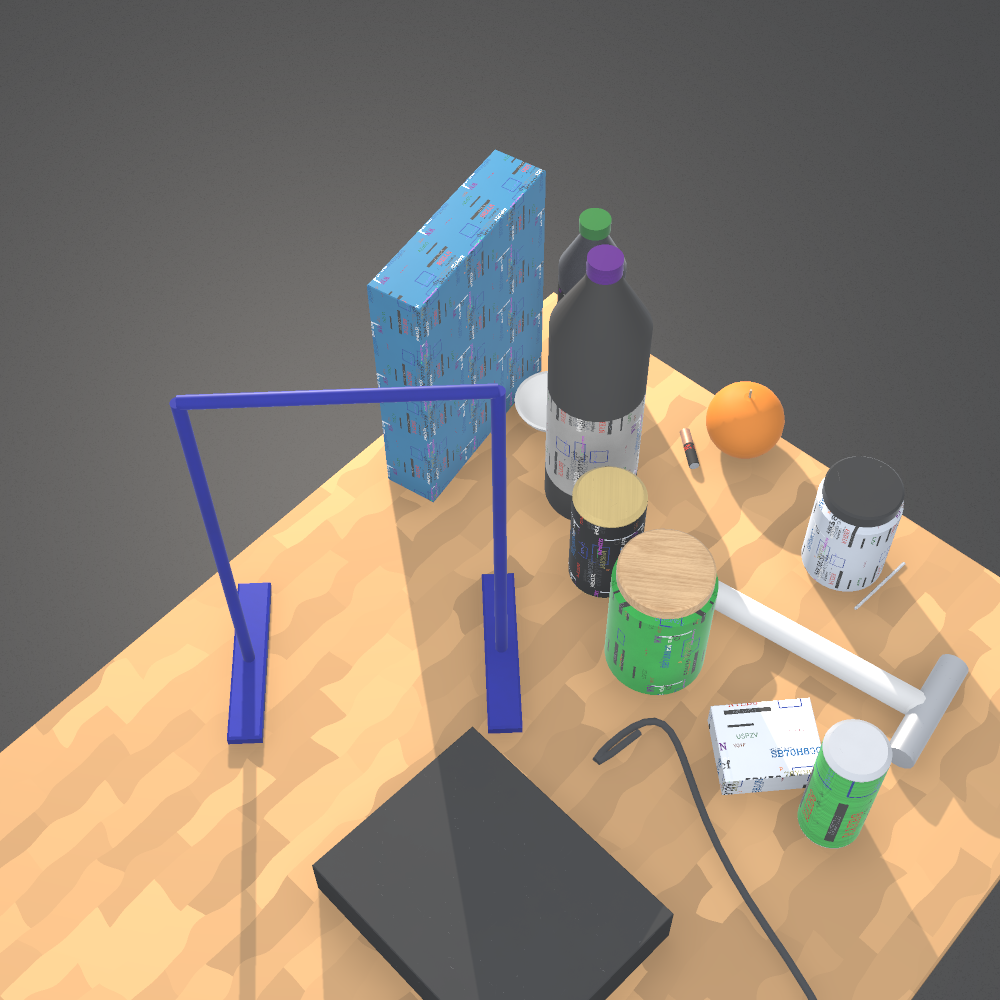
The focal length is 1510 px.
For this image, determine the depth of the hammer at (x=858, y=672). Answer: 1.31 meters.
Give the depth of the bottle at (x=595, y=377) relative to the camera. Answer: 1.27 meters.
Check whether the distance from the camera to the can at (x=844, y=783) is below 0.6 meters. Write 1 for yes and 0 for no. Answer: 0
What is the true 3D distance from the can at (x=844, y=783) to the bottle at (x=595, y=377)? Answer: 0.39 meters.
Which has the lower depth value, the point at (x=884, y=550) or the point at (x=242, y=404)? Answer: The point at (x=242, y=404).
Camera distance of the point at (x=921, y=687)? Answer: 1.33 meters.
If you measured straight from the point at (x=953, y=661) to the hammer at (x=858, y=672) with a ruler, what would you get? Answer: 0.08 meters.
From the camera, how far is the point at (x=53, y=509)? Answer: 2.50 meters.
